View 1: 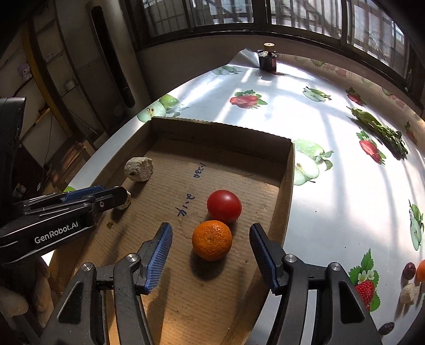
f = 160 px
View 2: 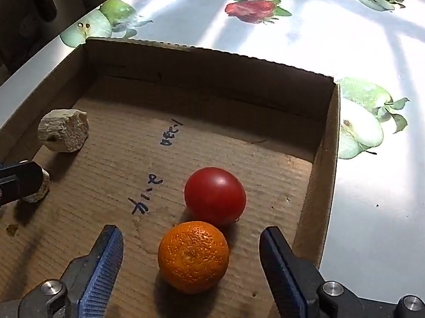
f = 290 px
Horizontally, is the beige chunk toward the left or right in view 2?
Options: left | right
left
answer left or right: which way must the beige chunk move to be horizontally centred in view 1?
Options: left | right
right
